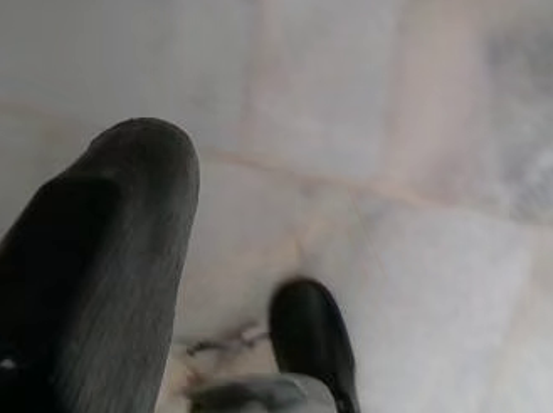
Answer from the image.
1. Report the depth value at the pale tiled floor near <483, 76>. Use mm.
656mm
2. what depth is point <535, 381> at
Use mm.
645mm
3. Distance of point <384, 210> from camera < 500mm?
nope
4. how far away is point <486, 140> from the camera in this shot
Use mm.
653mm
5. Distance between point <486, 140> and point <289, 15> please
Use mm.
236mm
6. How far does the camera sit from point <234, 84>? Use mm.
685mm
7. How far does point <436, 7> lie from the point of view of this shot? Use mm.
666mm
